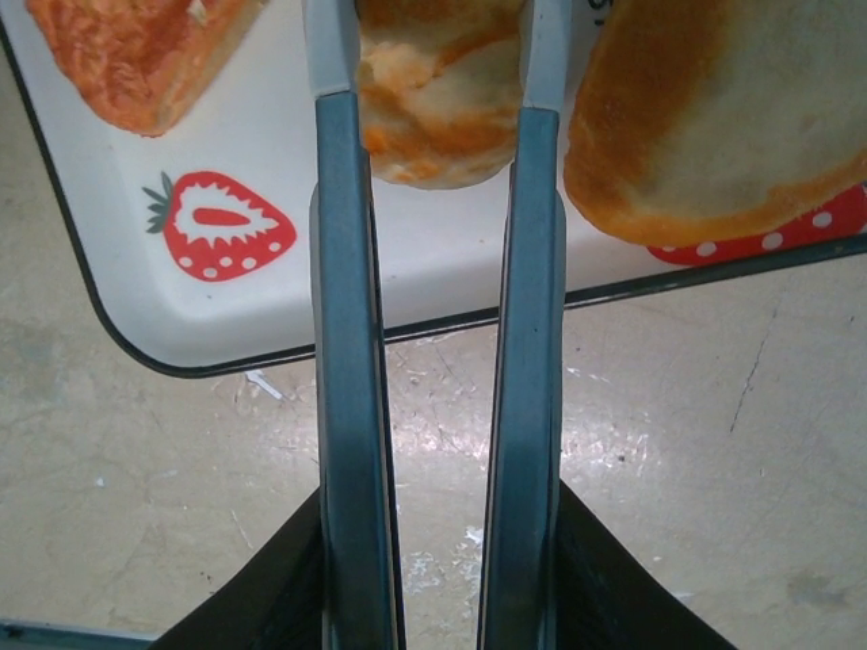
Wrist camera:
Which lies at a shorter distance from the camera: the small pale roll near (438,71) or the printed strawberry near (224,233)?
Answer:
The small pale roll
